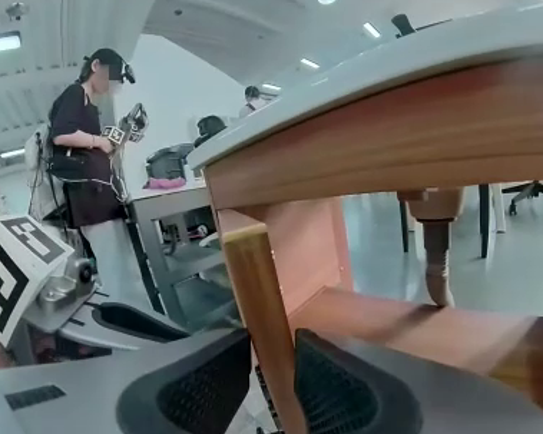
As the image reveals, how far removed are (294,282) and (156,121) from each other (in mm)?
3498

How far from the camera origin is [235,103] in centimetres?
428.5

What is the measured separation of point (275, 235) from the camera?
0.427m

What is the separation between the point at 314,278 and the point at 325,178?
0.377m

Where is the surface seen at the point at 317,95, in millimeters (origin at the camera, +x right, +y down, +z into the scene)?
(36, -97, 158)

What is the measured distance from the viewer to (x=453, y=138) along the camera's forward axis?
11.1cm

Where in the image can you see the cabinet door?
[260, 295]

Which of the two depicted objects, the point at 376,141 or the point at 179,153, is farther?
the point at 179,153

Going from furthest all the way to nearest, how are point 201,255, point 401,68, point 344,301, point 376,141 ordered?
point 201,255
point 344,301
point 376,141
point 401,68

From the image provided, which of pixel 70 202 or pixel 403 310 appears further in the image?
pixel 70 202

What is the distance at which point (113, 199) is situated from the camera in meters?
0.832

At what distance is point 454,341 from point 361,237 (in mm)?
1110

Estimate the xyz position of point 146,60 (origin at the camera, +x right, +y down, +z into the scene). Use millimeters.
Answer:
(-2038, -2575, 2837)

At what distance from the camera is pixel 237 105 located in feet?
14.088

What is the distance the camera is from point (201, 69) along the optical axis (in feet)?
12.241

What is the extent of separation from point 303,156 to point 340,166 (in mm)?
40

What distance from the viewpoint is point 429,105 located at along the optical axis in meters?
0.115

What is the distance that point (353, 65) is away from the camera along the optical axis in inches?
5.13
